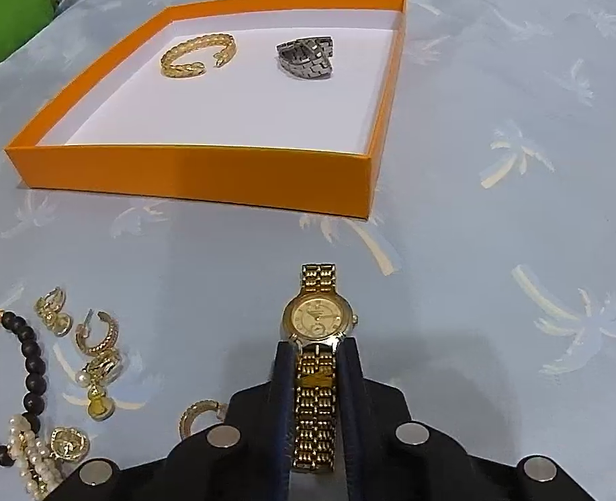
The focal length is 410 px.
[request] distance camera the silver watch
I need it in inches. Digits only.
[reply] 9.8
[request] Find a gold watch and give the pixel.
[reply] (x=318, y=319)
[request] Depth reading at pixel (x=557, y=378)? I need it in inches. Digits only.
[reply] 4.4
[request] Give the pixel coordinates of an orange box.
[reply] (x=194, y=168)
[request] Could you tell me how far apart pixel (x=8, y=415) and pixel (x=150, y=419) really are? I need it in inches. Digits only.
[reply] 2.6
